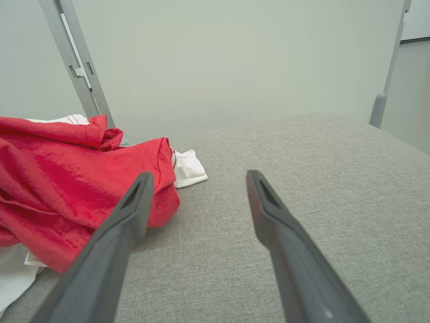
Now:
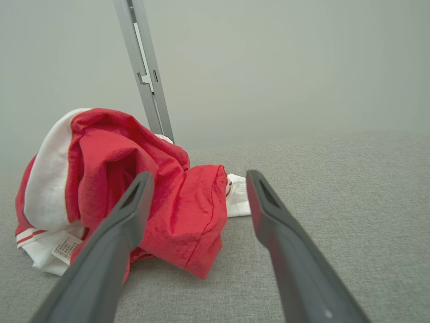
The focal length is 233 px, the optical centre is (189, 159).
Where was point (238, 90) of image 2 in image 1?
[179, 81]
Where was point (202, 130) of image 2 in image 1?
[147, 124]
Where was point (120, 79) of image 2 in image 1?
[51, 74]
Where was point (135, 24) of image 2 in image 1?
[62, 15]
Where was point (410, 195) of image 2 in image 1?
[325, 172]
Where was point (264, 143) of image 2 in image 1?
[200, 133]
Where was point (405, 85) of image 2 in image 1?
[332, 71]
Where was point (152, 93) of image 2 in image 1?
[90, 88]
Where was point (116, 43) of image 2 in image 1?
[42, 34]
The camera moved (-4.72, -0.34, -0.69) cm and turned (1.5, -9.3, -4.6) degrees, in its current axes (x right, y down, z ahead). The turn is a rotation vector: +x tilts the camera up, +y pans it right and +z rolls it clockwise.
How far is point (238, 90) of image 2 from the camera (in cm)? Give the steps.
In image 1: (179, 81)
Lens distortion: small
Without the rotation = (179, 81) rotated by (-1.5, 9.3, 4.6) degrees = (223, 88)
Parallax in x = 223 - 238 = -15 px
Pixels from centre = 223 - 189 = 34 px
Depth = (focal length · move right - pixels from centre · move ahead) / parallax = (233 · (-4.72) - 34 · (-0.69)) / (-15) = (-1099.76 - (-23.46)) / (-15) = -1076.3 / (-15) = 71.8 cm
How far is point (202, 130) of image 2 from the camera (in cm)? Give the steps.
In image 1: (147, 124)
Lens distortion: small
Without the rotation = (147, 124) rotated by (-1.5, 9.3, 4.6) degrees = (188, 129)
Parallax in x = 188 - 202 = -14 px
Pixels from centre = 188 - 189 = -1 px
Depth = (focal length · move right - pixels from centre · move ahead) / parallax = (233 · (-4.72) - (-1) · (-0.69)) / (-14) = (-1099.76 - 0.69) / (-14) = -1100.45 / (-14) = 78.6 cm
